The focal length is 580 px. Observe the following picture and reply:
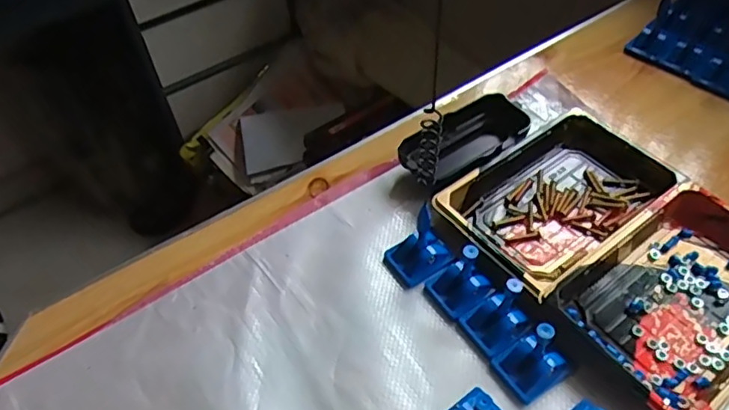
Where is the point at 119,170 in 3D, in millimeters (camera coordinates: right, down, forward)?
(-597, -85, 1407)

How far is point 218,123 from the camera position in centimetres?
120.4

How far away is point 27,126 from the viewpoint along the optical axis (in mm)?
1304

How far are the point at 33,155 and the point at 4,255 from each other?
0.946ft

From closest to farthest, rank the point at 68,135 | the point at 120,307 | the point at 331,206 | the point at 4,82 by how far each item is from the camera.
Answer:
the point at 120,307 → the point at 331,206 → the point at 4,82 → the point at 68,135

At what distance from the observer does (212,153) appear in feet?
3.936

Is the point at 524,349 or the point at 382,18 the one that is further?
the point at 382,18

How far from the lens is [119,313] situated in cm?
40.8

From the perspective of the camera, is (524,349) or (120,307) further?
(120,307)

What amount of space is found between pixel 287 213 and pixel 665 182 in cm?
29.0

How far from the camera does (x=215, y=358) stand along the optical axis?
0.376 meters

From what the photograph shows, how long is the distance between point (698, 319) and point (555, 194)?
131 millimetres

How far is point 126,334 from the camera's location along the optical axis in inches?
15.49

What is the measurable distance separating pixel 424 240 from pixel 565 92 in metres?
0.220

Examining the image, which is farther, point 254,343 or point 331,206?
point 331,206

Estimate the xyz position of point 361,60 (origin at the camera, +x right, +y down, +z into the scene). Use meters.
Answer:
(-0.005, -0.300, 1.196)

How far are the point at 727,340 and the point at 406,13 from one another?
0.992m

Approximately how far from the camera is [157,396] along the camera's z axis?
36.1 cm

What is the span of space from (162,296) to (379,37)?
91.6 cm

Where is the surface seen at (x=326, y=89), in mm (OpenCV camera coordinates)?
(-79, -243, 1214)

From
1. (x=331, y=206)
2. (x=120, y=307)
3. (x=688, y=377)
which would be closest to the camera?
(x=688, y=377)

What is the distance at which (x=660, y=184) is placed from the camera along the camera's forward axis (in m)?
0.436

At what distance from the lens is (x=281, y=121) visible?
3.839 feet
